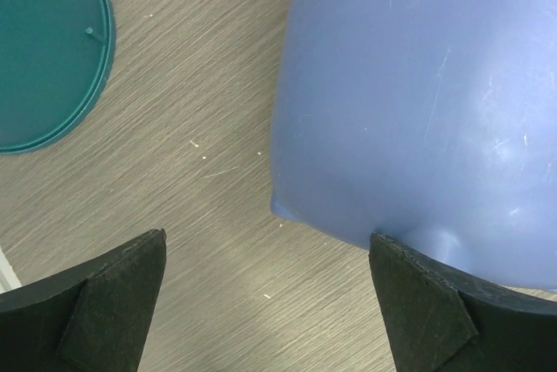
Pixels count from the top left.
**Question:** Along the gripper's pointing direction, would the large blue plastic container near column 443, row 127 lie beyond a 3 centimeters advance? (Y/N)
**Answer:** N.

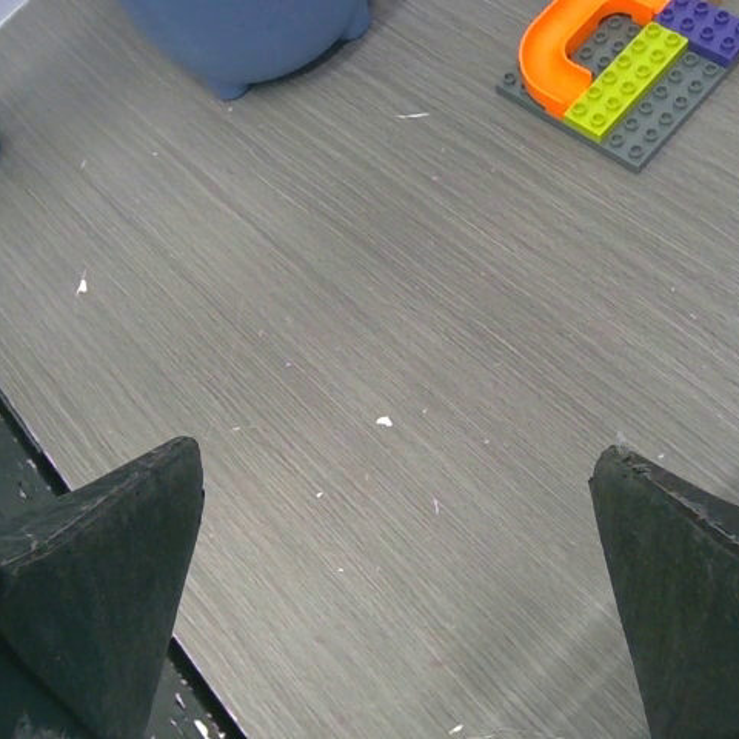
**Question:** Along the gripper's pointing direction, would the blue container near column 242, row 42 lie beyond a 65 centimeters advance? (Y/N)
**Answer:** N.

